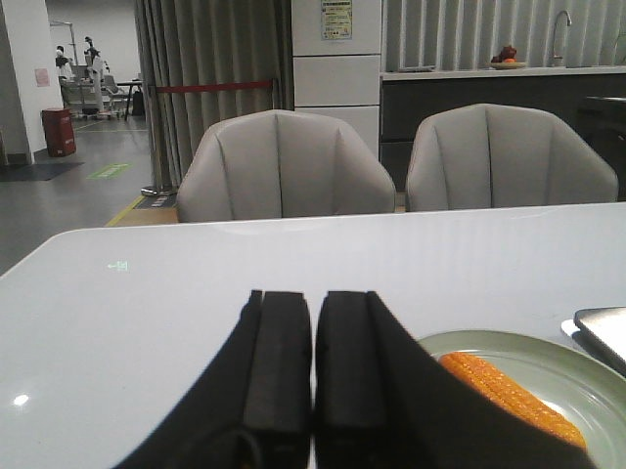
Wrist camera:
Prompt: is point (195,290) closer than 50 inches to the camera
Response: yes

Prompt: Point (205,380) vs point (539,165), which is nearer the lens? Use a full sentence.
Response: Comparing how far point (205,380) and point (539,165) are from the camera, the nearer is point (205,380).

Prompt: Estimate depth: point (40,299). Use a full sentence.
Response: Point (40,299) sits 24.5 inches from the camera.

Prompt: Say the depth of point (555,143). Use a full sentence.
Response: The camera sees point (555,143) at a depth of 46.4 inches.

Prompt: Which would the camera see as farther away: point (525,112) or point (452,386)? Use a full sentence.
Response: For point (525,112) versus point (452,386), the deeper object is point (525,112).

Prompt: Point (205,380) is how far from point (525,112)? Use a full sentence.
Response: The real-world distance between point (525,112) and point (205,380) is approximately 51.3 inches.

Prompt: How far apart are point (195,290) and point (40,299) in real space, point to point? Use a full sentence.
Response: The vector from point (195,290) to point (40,299) has a length of 7.7 inches.

